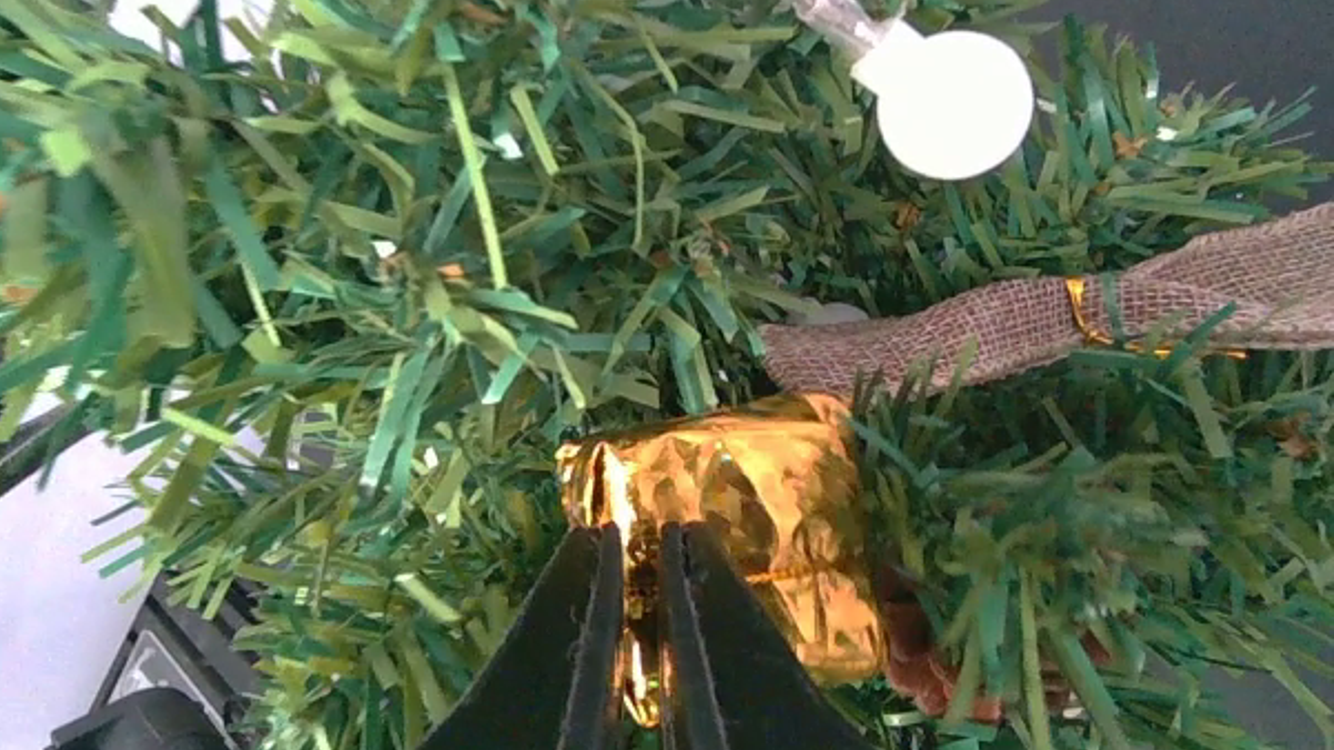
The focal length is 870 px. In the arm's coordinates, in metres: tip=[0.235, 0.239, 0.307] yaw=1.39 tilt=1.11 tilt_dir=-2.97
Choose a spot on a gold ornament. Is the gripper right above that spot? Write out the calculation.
Gold ornament: at (764, 471)
Where the gripper would land: (640, 567)
Offset right in the picture ≈ 0.010 m
Offset up in the picture ≈ 0.012 m
Picture right, in the arm's axes = (cos(yaw), sin(yaw)) = (cos(1.39), sin(1.39)) = (0.180, 0.984)
Picture up, in the arm's axes = (-sin(yaw), cos(yaw)) = (-0.984, 0.180)
Move = offset right × picture right + offset up × picture up = 0.010 × (0.180, 0.984) + 0.012 × (-0.984, 0.180) = (-0.010, 0.012) m
New position = tip + move = (0.235, 0.239) + (-0.010, 0.012) = (0.225, 0.251) m
Distance to move = √((-0.010)² + 0.012²) = 0.016 m
Lined up (within 0.02 m)? 0.016 < 0.02, so yes
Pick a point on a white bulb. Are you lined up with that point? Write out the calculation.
White bulb: at (951, 89)
Where the gripper would land: (640, 567)
Offset right in the picture ≈ 0.044 m
Offset up in the picture ≈ 0.041 m
Picture right, in the arm's axes = (cos(yaw), sin(yaw)) = (cos(1.39), sin(1.39)) = (0.180, 0.984)
Picture up, in the arm's axes = (-sin(yaw), cos(yaw)) = (-0.984, 0.180)
Move = offset right × picture right + offset up × picture up = 0.044 × (0.180, 0.984) + 0.041 × (-0.984, 0.180) = (-0.032, 0.051) m
New position = tip + move = (0.235, 0.239) + (-0.032, 0.051) = (0.203, 0.290) m
Distance to move = √((-0.032)² + 0.051²) = 0.060 m
Lined up (within 0.02 m)? 0.060 ≥ 0.02, so no
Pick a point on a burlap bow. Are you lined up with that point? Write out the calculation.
Burlap bow: at (1268, 274)
Where the gripper would land: (640, 567)
Offset right in the picture ≈ 0.071 m
Offset up in the picture ≈ 0.047 m
Picture right, in the arm's axes = (cos(yaw), sin(yaw)) = (cos(1.39), sin(1.39)) = (0.180, 0.984)
Picture up, in the arm's axes = (-sin(yaw), cos(yaw)) = (-0.984, 0.180)
Move = offset right × picture right + offset up × picture up = 0.071 × (0.180, 0.984) + 0.047 × (-0.984, 0.180) = (-0.033, 0.078) m
New position = tip + move = (0.235, 0.239) + (-0.033, 0.078) = (0.202, 0.317) m
Distance to move = √((-0.033)² + 0.078²) = 0.085 m
Lined up (within 0.02 m)? 0.085 ≥ 0.02, so no
